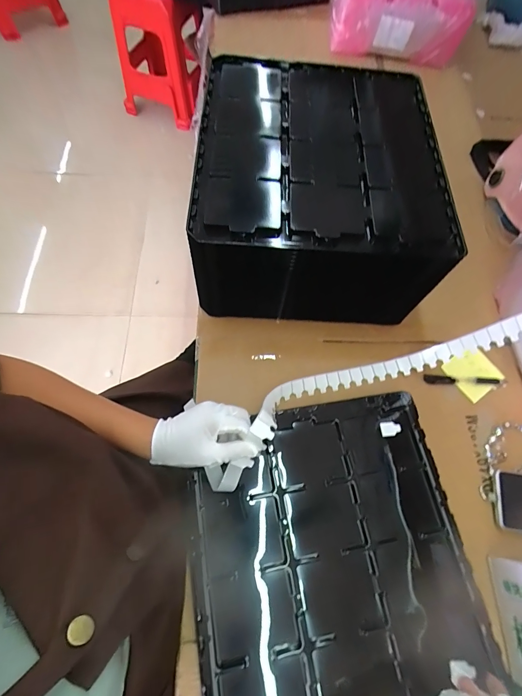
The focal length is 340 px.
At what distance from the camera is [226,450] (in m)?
0.412

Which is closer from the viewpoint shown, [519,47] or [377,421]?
[377,421]

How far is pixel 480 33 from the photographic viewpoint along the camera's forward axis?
0.918m

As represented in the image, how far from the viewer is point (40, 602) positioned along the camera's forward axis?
0.221m

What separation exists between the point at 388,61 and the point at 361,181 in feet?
2.259

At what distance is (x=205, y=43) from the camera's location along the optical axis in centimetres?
103.9

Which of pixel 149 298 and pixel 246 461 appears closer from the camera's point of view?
pixel 246 461

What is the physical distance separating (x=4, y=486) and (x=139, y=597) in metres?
0.143

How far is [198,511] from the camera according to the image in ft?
1.414

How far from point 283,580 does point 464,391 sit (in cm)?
39.5

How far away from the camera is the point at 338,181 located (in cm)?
45.2

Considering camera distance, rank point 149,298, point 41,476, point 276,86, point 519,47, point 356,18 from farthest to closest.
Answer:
point 149,298 > point 519,47 > point 356,18 > point 276,86 > point 41,476

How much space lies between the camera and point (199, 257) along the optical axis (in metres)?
0.440

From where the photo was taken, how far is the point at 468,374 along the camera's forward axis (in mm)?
554

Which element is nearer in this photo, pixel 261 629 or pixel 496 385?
pixel 261 629

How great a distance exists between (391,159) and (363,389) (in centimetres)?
38.7

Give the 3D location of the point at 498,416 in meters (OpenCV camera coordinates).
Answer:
(0.375, 0.108, 0.531)

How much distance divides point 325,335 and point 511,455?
0.331 m

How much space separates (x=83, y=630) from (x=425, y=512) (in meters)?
0.409

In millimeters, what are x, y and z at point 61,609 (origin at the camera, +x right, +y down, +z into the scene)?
(-134, 177, 227)

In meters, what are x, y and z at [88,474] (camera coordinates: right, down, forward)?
(-0.153, 0.112, 0.297)

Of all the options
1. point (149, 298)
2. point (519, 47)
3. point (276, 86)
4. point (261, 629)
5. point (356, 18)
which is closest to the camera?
point (261, 629)

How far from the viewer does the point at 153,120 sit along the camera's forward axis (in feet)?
6.068
